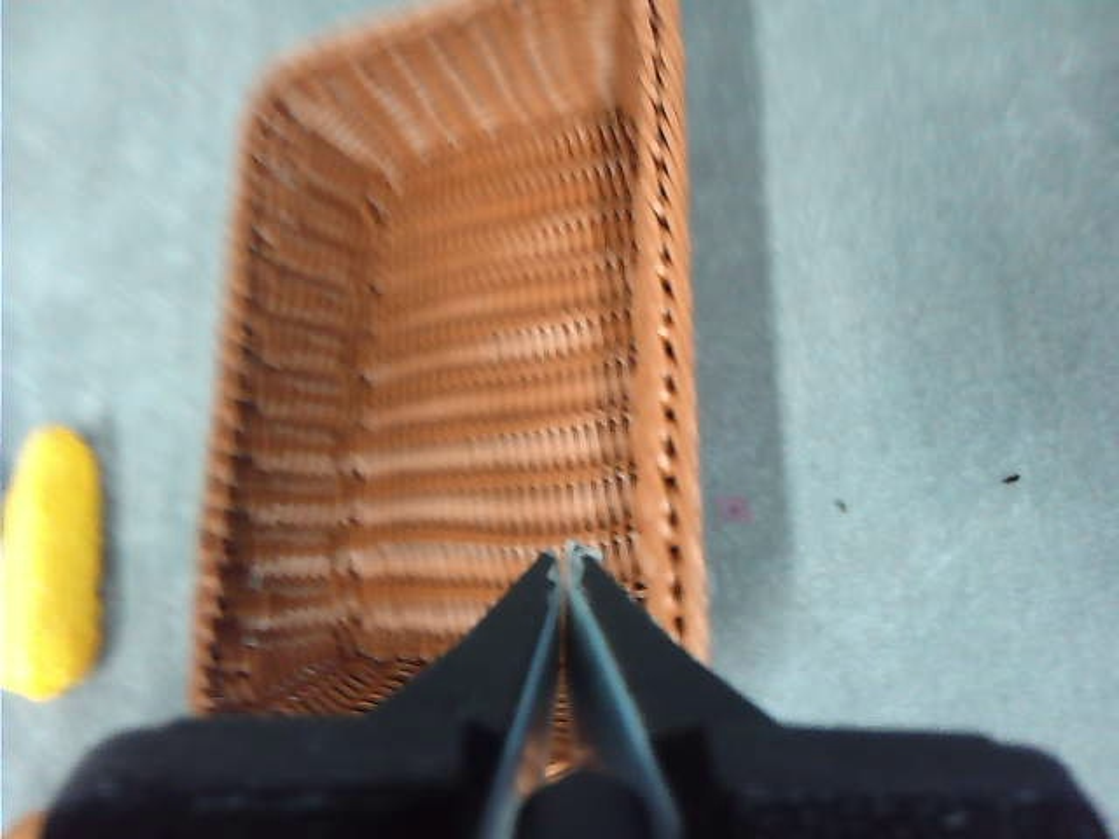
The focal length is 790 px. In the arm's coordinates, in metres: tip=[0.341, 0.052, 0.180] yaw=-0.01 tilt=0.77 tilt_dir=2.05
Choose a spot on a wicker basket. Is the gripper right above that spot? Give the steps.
Wicker basket: pixel (457, 394)
Going straight down, the gripper lands at: (758, 615)
Error right in the picture ~ -0.116 m
Error up in the picture ~ 0.089 m
Picture right, in the arm's axes = (cos(yaw), sin(yaw)) = (cos(-0.01), sin(-0.01)) = (1.000, -0.010)
Picture up, in the arm's axes = (-sin(yaw), cos(yaw)) = (0.010, 1.000)
Move = error right * picture right + error up * picture up = -0.116 * (1.000, -0.010) + 0.089 * (0.010, 1.000) = (-0.115, 0.090) m
Target = tip + move = (0.341, 0.052) + (-0.115, 0.090) = (0.226, 0.142) m
Length of the move = sqrt((-0.115)**2 + 0.090**2) = 0.146 m
Lined up (within 0.02 m)? 0.146 >= 0.02, so no
